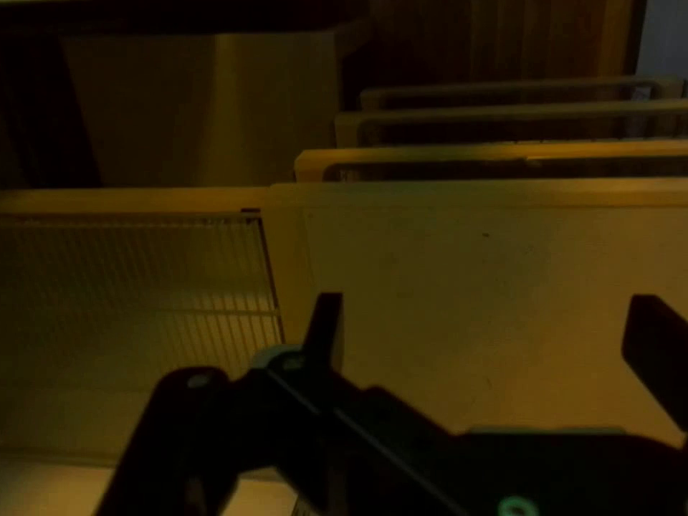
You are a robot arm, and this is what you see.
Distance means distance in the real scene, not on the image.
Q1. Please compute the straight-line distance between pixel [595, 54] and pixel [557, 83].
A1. about 38.0 centimeters

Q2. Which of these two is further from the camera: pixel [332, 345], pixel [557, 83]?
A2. pixel [557, 83]

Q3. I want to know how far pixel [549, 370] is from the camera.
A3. about 58.4 centimeters

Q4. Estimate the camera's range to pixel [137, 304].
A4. about 66.4 centimeters

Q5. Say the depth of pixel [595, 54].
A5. about 132.5 centimeters

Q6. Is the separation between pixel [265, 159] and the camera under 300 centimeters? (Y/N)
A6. Y

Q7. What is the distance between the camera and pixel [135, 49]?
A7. about 105.6 centimeters

